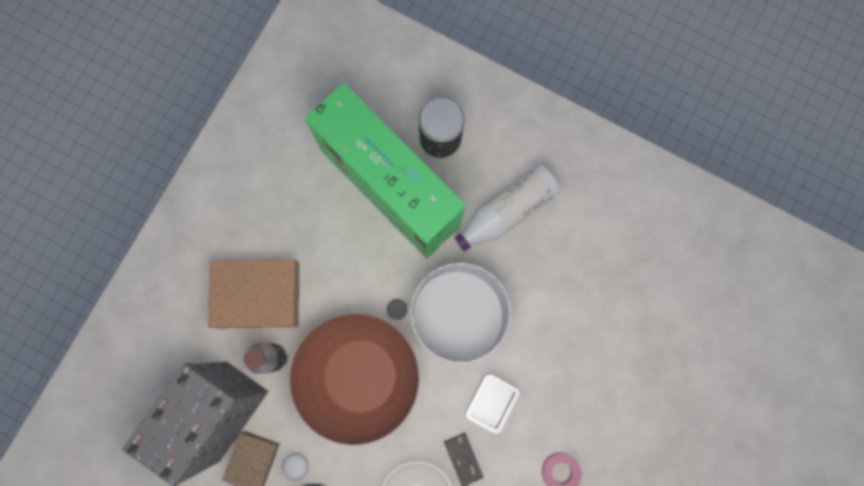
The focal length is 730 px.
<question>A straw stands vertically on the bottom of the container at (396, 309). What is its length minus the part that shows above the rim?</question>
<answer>1.2 centimeters</answer>
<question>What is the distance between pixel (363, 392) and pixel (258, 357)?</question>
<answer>20.8 centimeters</answer>
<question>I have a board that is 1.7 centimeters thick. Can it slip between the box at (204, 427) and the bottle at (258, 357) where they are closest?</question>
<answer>yep</answer>
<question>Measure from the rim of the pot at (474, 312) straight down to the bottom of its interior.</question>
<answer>11.4 centimeters</answer>
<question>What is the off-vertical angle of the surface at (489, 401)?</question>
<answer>90 degrees</answer>
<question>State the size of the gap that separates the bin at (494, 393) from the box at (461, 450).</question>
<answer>2.3 centimeters</answer>
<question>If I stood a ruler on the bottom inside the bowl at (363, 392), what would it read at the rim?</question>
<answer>9.5 centimeters</answer>
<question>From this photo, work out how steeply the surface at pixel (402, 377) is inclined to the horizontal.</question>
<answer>57 degrees</answer>
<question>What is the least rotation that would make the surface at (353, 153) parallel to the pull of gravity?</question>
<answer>89 degrees</answer>
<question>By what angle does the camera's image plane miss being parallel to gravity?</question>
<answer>82 degrees</answer>
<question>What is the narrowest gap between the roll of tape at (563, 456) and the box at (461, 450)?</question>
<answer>9.4 centimeters</answer>
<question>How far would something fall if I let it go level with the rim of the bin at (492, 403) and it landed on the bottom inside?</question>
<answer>3.2 centimeters</answer>
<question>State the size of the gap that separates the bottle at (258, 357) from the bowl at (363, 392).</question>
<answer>2.4 centimeters</answer>
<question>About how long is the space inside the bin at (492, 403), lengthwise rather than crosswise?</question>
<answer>6.7 centimeters</answer>
